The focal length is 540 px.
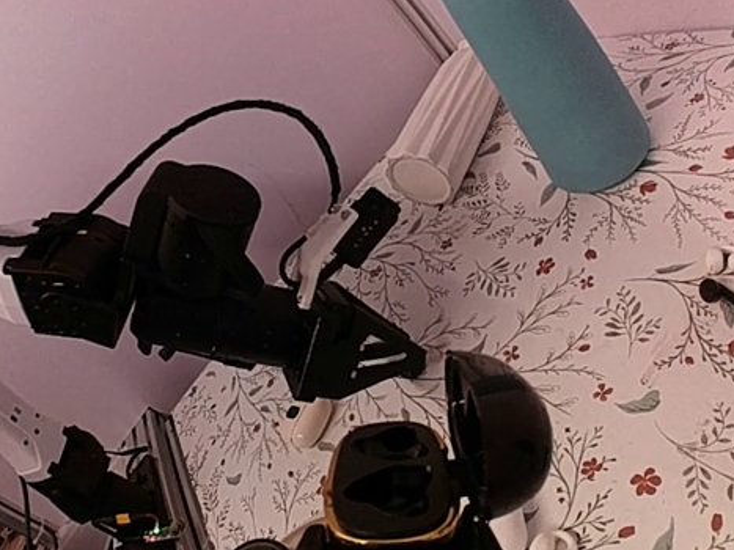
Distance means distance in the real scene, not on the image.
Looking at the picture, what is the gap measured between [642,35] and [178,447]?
736mm

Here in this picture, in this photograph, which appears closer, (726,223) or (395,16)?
(726,223)

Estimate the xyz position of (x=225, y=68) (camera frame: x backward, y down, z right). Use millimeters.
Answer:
(-694, -287, -199)

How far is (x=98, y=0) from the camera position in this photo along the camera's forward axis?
590mm

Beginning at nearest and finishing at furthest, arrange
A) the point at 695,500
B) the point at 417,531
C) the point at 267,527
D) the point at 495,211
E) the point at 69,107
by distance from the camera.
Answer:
the point at 417,531 < the point at 695,500 < the point at 267,527 < the point at 495,211 < the point at 69,107

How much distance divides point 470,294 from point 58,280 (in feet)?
1.040

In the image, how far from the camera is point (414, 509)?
7.6cm

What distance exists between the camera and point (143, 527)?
514mm

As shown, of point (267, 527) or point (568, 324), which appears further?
point (267, 527)

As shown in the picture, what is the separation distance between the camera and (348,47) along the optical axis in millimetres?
766

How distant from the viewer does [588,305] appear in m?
0.351

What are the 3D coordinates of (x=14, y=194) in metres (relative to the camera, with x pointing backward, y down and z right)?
(-0.605, -0.106, -0.470)

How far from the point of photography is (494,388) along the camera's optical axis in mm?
81

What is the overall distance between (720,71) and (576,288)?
10.17 inches

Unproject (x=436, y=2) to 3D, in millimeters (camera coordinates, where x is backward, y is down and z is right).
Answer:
(-744, -417, 102)

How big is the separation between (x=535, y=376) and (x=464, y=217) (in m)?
0.218

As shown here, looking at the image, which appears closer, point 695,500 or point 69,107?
point 695,500

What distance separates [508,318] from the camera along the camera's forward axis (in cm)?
39.9

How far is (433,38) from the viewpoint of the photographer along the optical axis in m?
0.804

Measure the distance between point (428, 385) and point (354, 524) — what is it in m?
0.343

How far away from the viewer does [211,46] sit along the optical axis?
678 mm

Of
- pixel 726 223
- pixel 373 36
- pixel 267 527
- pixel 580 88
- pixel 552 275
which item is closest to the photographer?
pixel 726 223

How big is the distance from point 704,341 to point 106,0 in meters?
0.755
